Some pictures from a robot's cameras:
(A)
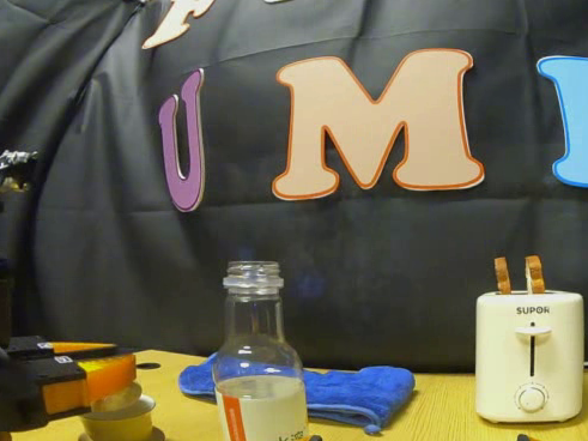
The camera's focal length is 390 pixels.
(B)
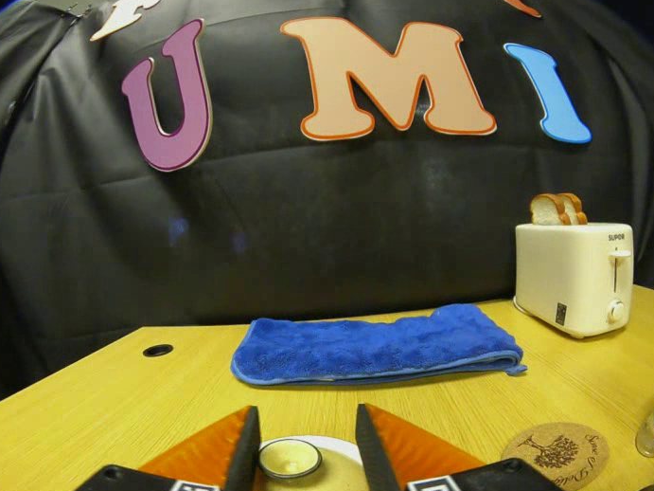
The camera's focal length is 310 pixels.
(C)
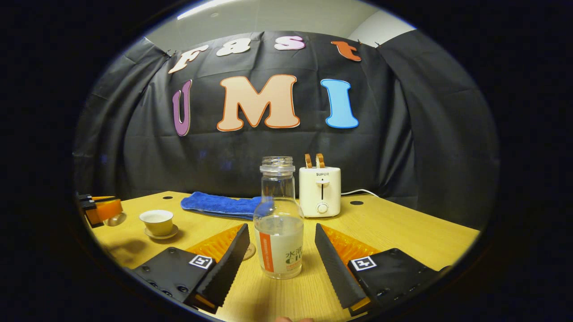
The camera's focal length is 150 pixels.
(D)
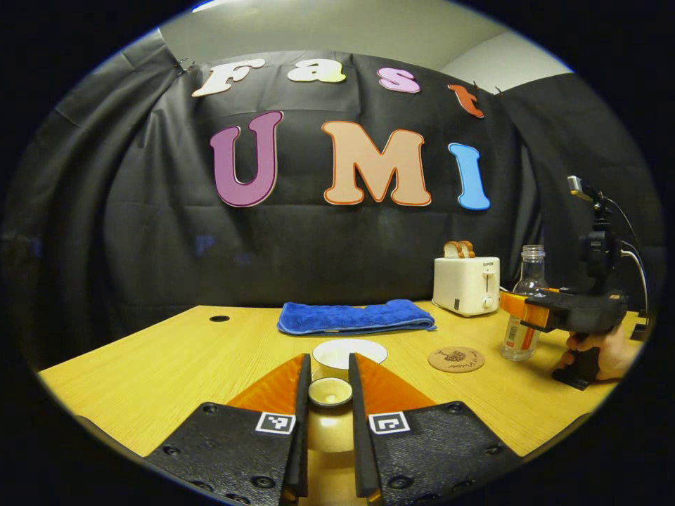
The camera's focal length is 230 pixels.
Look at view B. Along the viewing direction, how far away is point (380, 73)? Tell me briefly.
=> About 17.3 inches.
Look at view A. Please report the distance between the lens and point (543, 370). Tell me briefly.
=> Roughly 12.3 inches.
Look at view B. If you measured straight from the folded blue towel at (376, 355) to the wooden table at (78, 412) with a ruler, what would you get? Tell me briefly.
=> Roughly 13.5 inches.
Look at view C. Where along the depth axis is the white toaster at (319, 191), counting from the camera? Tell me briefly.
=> Roughly 16.0 inches from the viewpoint.
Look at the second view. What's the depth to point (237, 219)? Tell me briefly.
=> 19.7 inches, roughly.
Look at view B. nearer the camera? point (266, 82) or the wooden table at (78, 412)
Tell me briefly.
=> the wooden table at (78, 412)
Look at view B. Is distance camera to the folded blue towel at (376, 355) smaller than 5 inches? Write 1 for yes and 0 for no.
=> 0
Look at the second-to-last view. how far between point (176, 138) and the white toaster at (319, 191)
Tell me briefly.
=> Somewhere around 31.2 inches.
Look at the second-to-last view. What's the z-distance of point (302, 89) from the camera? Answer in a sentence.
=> I'd say 24.0 inches.
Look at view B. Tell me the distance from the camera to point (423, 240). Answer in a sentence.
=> The camera is 19.3 inches from point (423, 240).
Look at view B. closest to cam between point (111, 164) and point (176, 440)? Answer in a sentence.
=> The closer one is point (176, 440).
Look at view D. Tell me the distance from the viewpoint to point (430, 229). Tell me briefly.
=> About 26.4 inches.
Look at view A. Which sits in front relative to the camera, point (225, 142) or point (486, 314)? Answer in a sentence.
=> The closer one is point (486, 314).
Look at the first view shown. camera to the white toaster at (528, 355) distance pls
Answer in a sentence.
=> I'd estimate 12.9 inches.
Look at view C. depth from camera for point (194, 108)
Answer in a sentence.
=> Its depth is about 22.9 inches.
